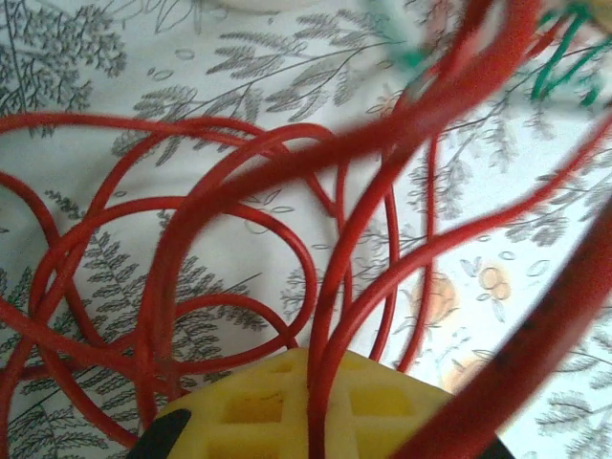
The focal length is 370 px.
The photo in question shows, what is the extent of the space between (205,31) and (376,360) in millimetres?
119

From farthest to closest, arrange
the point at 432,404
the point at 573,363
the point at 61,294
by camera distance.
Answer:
the point at 573,363 > the point at 61,294 > the point at 432,404

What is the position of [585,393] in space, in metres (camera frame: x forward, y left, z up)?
(0.141, -0.106, -0.063)

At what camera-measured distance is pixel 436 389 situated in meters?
0.07

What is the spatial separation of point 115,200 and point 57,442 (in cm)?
6.5

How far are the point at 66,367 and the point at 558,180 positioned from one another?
0.18 meters

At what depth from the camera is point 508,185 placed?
14.5 cm

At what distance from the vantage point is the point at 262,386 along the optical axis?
0.236 feet

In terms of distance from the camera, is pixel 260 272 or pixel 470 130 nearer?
pixel 260 272

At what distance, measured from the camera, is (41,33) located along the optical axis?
107mm

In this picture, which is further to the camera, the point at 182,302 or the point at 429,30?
the point at 429,30

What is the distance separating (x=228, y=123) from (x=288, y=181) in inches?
1.03

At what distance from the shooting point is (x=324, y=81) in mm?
129

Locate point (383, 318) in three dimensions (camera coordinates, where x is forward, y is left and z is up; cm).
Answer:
(12.1, -2.4, -2.9)

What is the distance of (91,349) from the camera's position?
0.311 ft

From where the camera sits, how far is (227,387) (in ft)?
0.23

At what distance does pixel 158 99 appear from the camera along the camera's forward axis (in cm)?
11.3

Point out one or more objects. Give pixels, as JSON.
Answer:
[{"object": "red cable", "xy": [229, 239]}]
